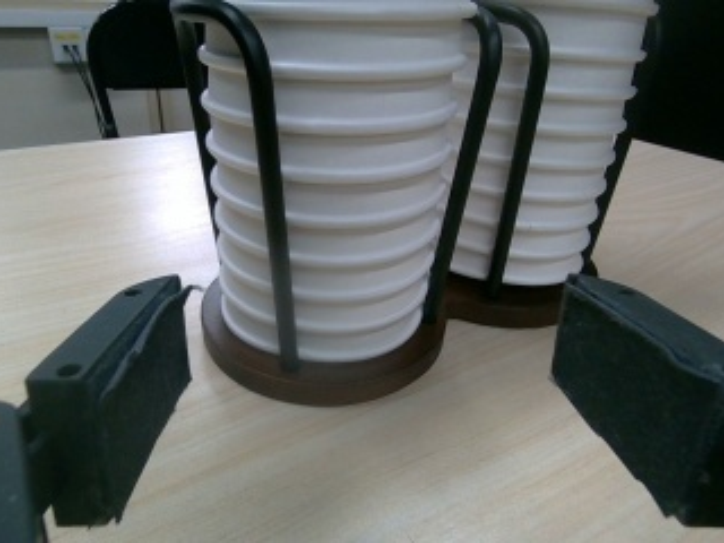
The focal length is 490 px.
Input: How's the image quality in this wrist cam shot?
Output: A bit soft and low-res, but usable.
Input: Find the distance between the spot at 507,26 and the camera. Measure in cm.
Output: 18.5
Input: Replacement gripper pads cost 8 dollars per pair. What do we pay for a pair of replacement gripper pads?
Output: A pair of replacement gripper pads costs 8 dollars.
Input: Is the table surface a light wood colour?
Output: Yes, light wood grain.
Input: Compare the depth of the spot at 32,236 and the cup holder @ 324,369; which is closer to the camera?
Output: cup holder @ 324,369
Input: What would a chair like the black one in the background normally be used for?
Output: It's normally used for sitting on.
